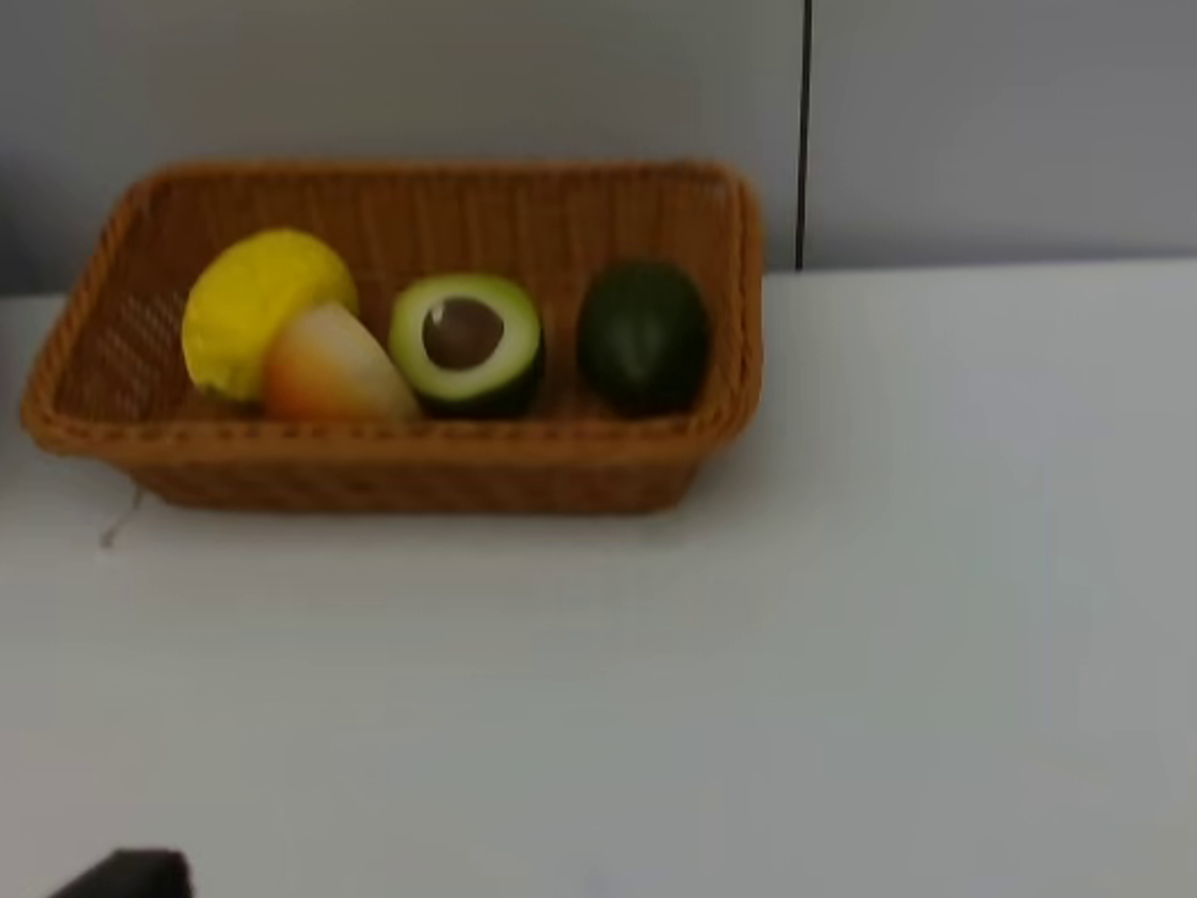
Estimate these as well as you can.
object length the orange-tan basket at pixel column 406, row 468: 0.317 m
the orange-tan basket at pixel column 406, row 468 depth from viewpoint: 0.575 m
